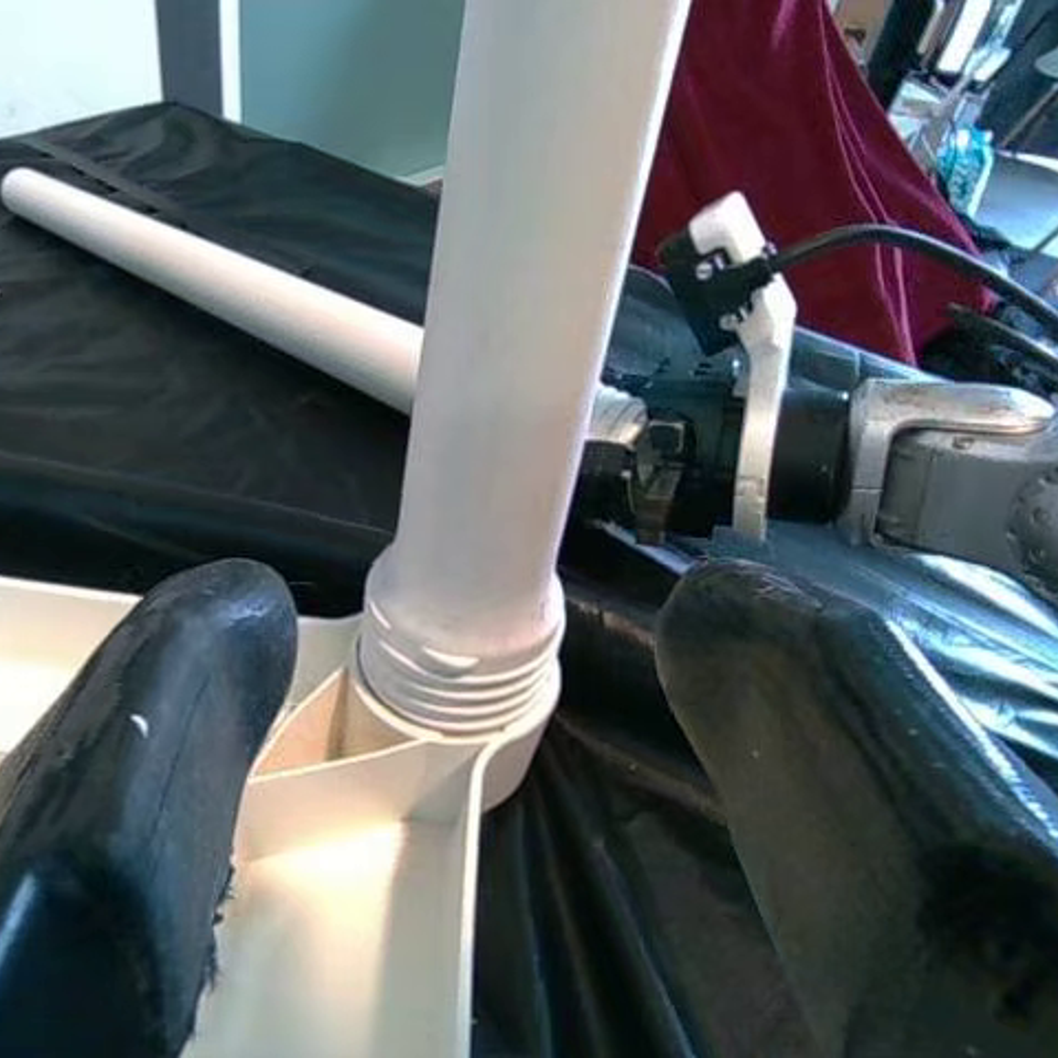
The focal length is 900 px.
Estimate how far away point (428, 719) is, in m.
0.208
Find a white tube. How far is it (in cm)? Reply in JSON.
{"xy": [563, 82], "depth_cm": 13.8}
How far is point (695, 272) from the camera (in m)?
0.293
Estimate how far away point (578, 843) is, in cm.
22.2
